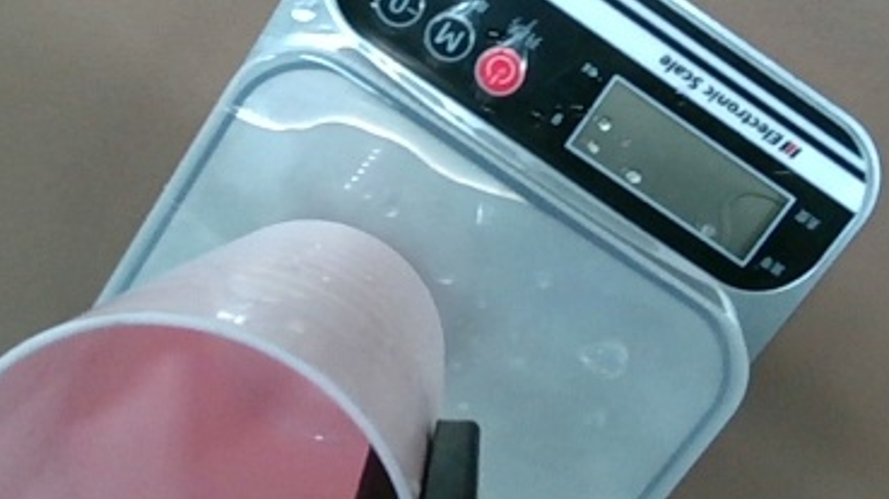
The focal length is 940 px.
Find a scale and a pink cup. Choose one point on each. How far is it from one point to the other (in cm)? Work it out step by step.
Scale: pixel (613, 194), depth ≈ 23.0 cm
Pink cup: pixel (213, 406), depth ≈ 21.5 cm
Gap in the image plane ≈ 10.6 cm
Depth gap = 23.0 - 21.5 = 1.5 cm
Total distance = sqrt(gap in the image plane^2 + depth gap^2) = sqrt(10.6^2 + 1.5^2) = 10.7 cm
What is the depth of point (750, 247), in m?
0.231
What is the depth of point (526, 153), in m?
0.227
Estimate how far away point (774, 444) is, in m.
0.264
